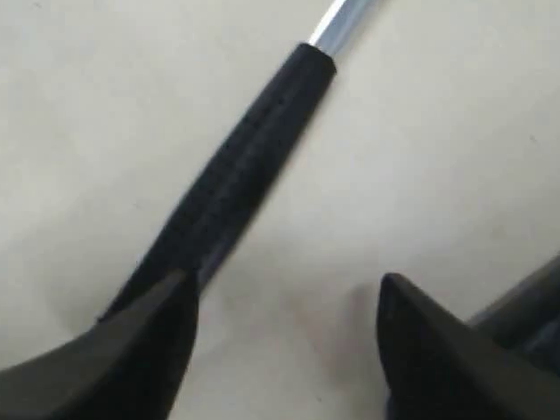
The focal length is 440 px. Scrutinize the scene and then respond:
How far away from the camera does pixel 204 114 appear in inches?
6.79

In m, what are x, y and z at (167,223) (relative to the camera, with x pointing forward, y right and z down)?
(0.162, -0.041, 0.005)

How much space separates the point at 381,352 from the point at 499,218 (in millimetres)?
79

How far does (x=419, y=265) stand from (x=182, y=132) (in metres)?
0.103

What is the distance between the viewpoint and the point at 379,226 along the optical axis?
6.44 inches

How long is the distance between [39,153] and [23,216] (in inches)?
1.00

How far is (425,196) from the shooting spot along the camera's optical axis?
16.4cm

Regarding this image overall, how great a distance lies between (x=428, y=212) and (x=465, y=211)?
1.3 cm

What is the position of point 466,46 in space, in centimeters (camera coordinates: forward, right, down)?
(17.0, 7.3, -6.4)

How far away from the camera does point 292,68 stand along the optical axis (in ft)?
0.530

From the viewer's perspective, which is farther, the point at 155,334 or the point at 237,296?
the point at 237,296

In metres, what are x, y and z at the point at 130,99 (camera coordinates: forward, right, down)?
(0.175, -0.060, -0.045)

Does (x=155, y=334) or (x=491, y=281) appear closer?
(x=155, y=334)

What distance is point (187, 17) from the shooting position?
0.583ft

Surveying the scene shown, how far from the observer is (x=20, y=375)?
65mm

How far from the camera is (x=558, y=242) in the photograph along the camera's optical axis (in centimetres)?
15.9

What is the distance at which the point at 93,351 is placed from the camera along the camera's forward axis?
0.074 m

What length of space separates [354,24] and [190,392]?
15.2 centimetres

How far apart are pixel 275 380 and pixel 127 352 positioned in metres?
0.095

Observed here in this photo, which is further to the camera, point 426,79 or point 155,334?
point 426,79

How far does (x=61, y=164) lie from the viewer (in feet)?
0.569
